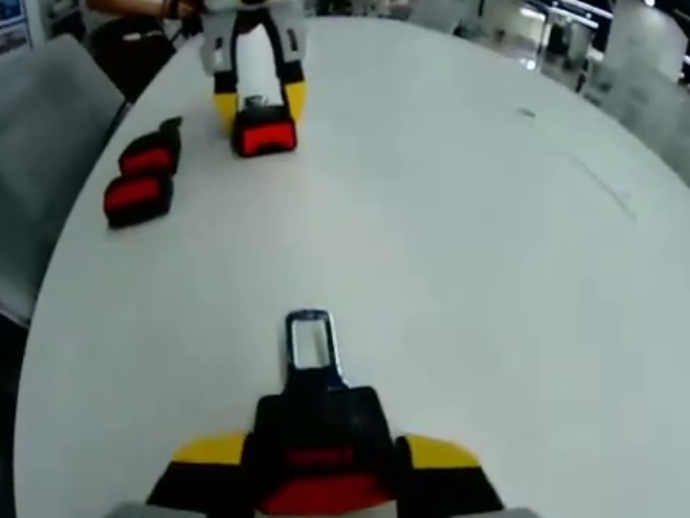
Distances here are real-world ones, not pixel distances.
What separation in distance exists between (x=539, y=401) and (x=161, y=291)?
8.48 inches

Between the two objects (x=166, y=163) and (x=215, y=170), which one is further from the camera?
(x=215, y=170)

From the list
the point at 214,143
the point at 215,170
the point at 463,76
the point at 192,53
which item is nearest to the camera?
the point at 215,170

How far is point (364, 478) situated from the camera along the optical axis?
0.087m

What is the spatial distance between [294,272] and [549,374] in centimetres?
15.5

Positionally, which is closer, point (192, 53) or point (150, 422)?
point (150, 422)

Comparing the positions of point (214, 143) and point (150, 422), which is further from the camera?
point (214, 143)

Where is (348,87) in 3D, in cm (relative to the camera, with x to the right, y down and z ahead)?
(1.0, -24.4, 41.8)

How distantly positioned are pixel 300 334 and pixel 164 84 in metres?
0.588

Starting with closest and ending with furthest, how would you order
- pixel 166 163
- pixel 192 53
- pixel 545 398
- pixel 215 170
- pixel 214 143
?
pixel 545 398
pixel 166 163
pixel 215 170
pixel 214 143
pixel 192 53

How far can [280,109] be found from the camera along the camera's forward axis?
0.278 metres

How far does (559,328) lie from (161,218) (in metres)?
0.277

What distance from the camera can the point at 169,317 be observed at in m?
0.155

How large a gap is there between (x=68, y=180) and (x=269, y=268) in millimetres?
282

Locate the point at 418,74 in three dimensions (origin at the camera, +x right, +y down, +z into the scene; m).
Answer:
(0.136, -0.331, 0.509)

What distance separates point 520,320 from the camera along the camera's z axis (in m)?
0.167

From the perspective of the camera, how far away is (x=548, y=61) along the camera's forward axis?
3.748 metres

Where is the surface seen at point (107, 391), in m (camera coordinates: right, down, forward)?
(-0.118, 0.064, 0.121)

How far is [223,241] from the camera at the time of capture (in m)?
0.195

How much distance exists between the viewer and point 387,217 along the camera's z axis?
0.219 metres

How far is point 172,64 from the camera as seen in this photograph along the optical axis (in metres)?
0.627

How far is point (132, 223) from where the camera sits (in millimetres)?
201

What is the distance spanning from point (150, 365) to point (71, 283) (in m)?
0.102
